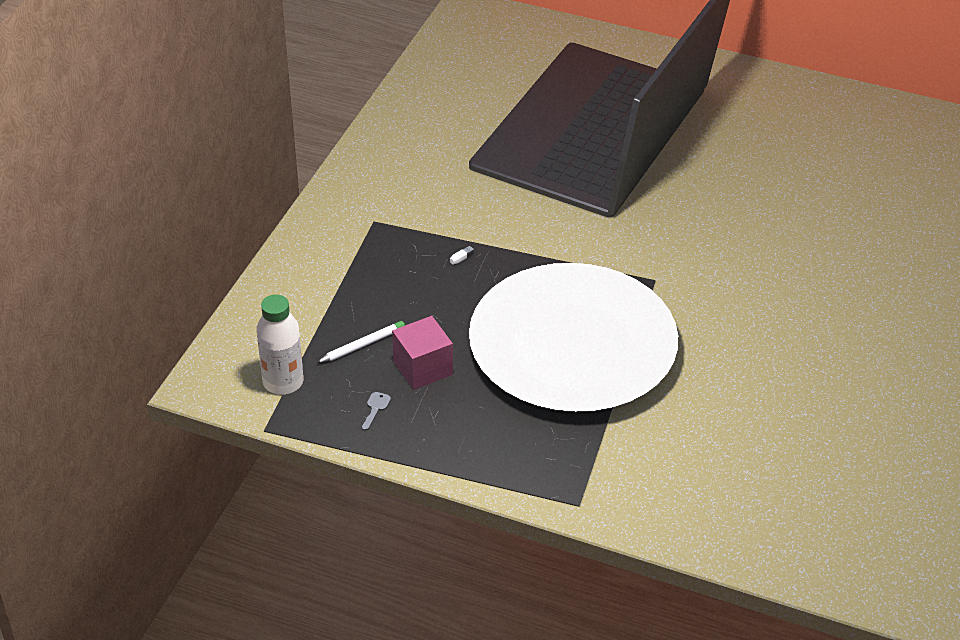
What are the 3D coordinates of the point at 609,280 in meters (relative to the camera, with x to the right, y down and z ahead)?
(0.154, -0.047, 2.062)

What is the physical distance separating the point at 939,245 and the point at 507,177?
0.543m

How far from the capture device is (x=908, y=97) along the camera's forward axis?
2.353 m

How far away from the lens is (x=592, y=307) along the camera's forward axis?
2050 millimetres

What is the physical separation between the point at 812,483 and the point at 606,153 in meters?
0.575

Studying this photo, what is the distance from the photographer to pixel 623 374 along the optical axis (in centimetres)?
197.1

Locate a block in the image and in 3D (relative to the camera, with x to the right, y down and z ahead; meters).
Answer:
(422, 352), at (-0.064, 0.036, 1.930)

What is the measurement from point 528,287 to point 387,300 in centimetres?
16.8

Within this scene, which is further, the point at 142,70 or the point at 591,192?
the point at 142,70

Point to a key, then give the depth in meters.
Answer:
(376,406), 1.936 meters

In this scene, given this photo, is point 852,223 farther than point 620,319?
Yes

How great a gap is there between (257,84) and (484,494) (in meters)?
1.069

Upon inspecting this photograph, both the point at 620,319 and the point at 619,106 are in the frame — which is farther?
the point at 619,106

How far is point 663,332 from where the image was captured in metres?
2.001

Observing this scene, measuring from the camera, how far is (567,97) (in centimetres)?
232.8

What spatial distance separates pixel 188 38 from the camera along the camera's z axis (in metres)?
2.440

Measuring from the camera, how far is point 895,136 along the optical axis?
2293mm

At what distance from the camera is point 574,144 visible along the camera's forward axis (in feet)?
7.400

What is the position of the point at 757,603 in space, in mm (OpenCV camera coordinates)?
(283, 289, 1771)
